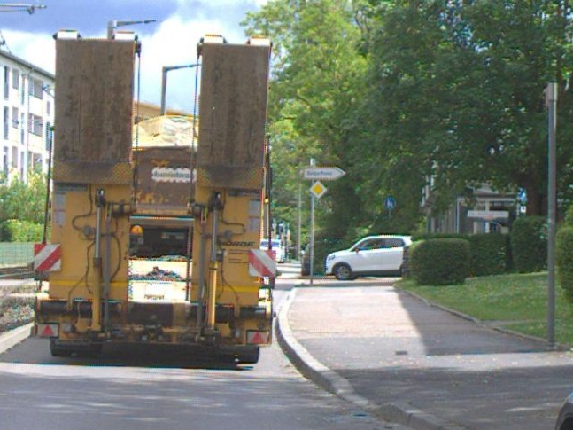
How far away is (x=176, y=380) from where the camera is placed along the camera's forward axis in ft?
96.5

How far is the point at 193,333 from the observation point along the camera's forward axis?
104 ft

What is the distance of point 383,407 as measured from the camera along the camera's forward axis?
25.7 metres

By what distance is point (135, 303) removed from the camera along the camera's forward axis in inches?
1251

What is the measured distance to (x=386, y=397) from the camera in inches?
1069
